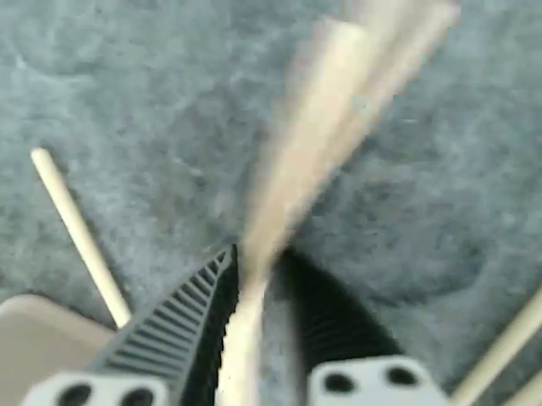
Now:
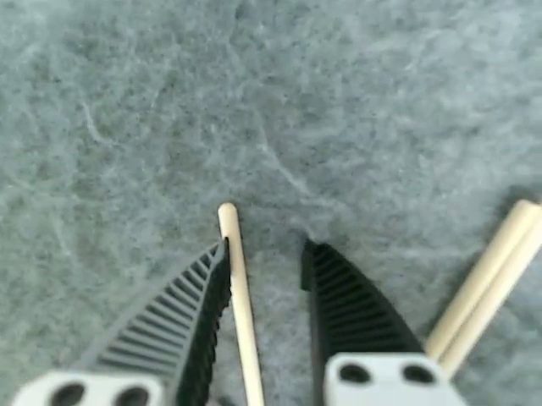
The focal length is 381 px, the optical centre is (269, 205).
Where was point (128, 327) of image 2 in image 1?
on the gripper
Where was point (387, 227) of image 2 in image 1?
[153, 92]
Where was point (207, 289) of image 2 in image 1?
on the gripper
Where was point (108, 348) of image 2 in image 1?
on the gripper
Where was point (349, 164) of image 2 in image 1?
[97, 48]
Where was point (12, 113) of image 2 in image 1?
out of view
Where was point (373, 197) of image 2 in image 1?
[129, 69]
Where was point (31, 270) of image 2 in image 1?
out of view
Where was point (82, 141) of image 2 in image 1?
out of view
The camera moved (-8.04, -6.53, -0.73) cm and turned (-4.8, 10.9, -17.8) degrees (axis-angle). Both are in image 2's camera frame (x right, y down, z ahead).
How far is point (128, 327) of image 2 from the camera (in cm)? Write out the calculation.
Match in image 1: it moves with the camera, so can't triangulate
Estimated depth: about 9.0 cm
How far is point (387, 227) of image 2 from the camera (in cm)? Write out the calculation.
Match in image 1: (153, 92)
Lens distortion: small
Corrected for the turn = (153, 92) rotated by (4.8, -10.9, 17.8) degrees = (115, 1)
Disparity in x = 115 - 387 = -272 px
Pixels from centre = 115 - 269 = -154 px
Depth = (focal length * move right - pixels from centre * move ahead) / disparity = (381 * (-8.04) - (-154) * (-0.73)) / (-272) = (-3063.24 - 112.42) / (-272) = -3175.66 / (-272) = 11.7 cm
